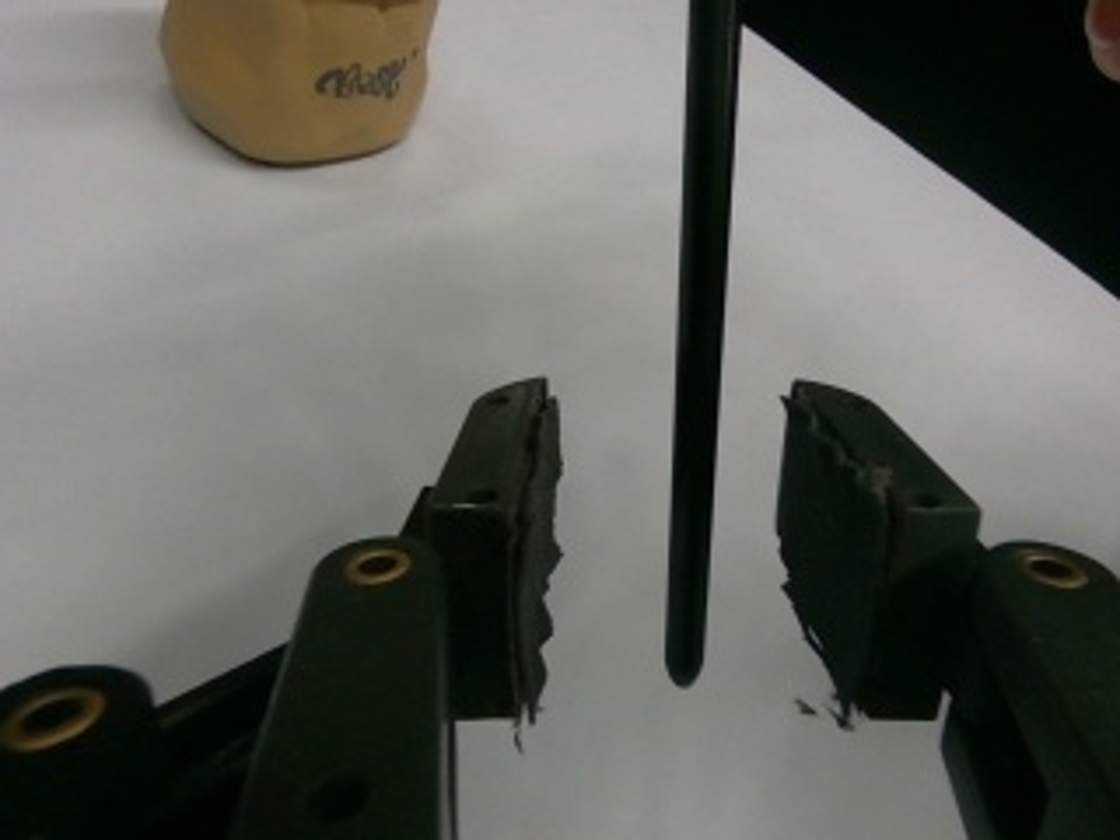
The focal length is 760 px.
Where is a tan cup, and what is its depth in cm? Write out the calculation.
Location: (295, 71)
Edges: (176, 82), (425, 82)
Span in pixels = 425 - 176 = 249 px
True span ≈ 7.7 cm
Depth = focal length · true span / span in pixels = 760 · 7.7 / 249 = 23.5 cm
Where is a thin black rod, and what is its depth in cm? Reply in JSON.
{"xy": [705, 78], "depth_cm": 7.3}
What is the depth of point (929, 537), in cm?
7.4
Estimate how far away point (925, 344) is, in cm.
33.5
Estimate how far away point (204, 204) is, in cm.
22.6
